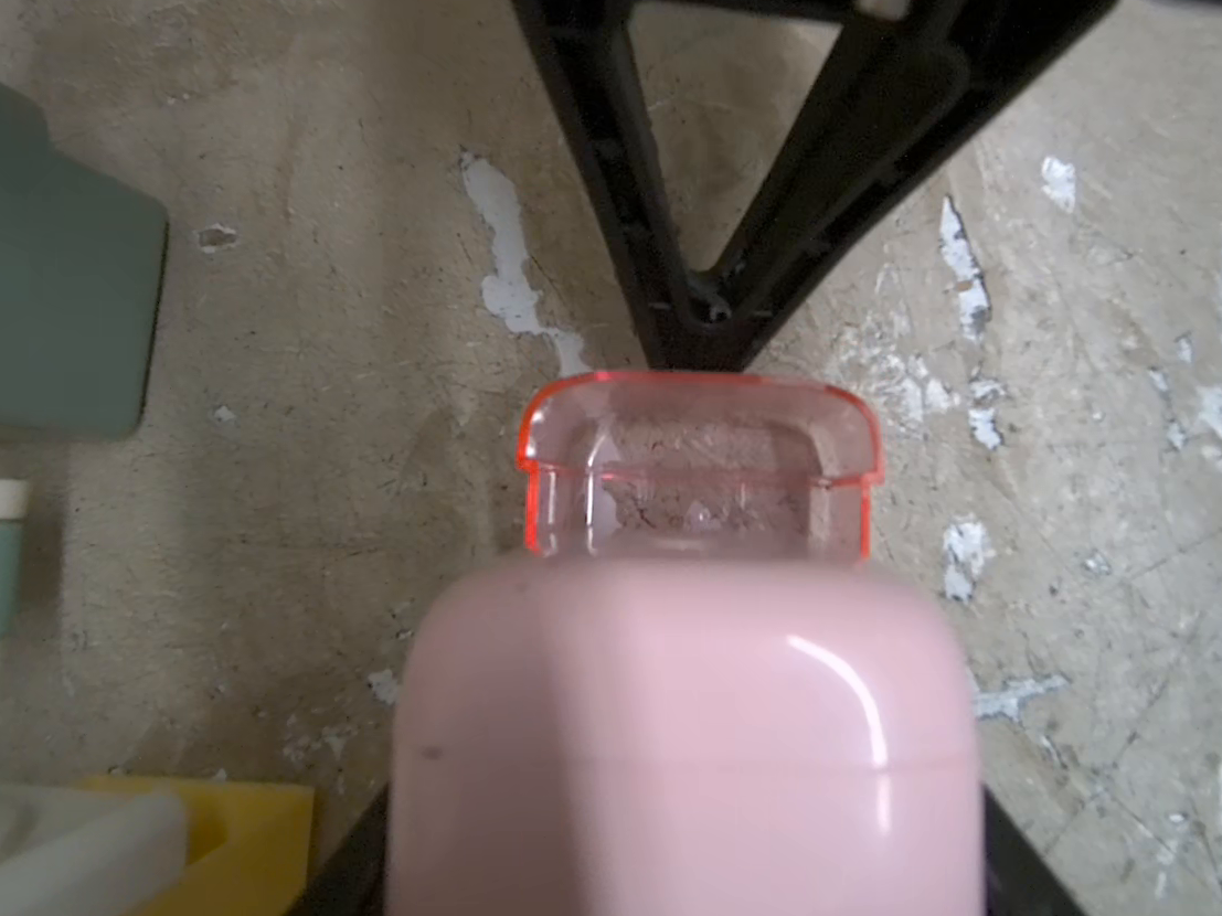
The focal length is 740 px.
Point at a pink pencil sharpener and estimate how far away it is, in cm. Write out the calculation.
Location: (683, 790)
Endpoints: (401, 699), (970, 699)
Span in pixels = 970 − 401 = 569 px
Actual span ≈ 5.0 cm
Distance from the camera = focal length × actual span / span in pixels = 740 × 5.0 / 569 = 6.5 cm
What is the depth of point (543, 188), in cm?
16.2
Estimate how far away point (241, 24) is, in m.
0.177
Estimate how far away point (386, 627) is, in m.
0.148
